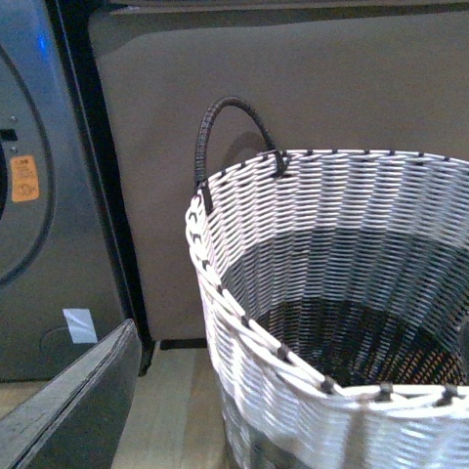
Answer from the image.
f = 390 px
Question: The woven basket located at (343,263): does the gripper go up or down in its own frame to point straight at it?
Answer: Down.

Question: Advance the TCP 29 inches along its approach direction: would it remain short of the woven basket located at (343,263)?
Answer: No.

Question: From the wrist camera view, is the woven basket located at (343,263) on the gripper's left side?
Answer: No.

